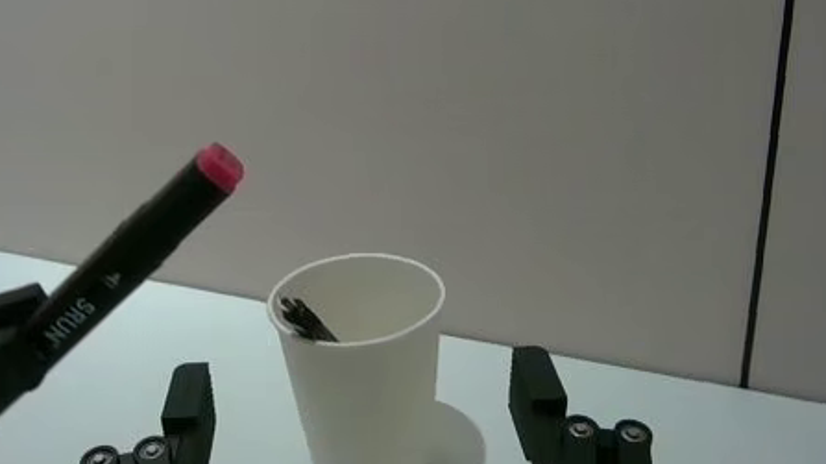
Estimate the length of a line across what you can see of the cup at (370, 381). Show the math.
True span: about 7.1 cm
Endpoints: (291, 381), (435, 381)
Span in the image = 435 - 291 = 144 px
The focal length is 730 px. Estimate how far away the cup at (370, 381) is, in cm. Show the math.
Distance from the camera = focal length * true span / span in the image = 730 * 7.1 / 144 = 36.0 cm
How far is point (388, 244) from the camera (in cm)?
51.4
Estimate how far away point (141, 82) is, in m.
0.557
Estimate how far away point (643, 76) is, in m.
0.391
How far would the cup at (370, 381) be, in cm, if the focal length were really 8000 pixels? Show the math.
Distance from the camera = focal length * true span / span in the image = 8000 * 7.1 / 144 = 394.4 cm
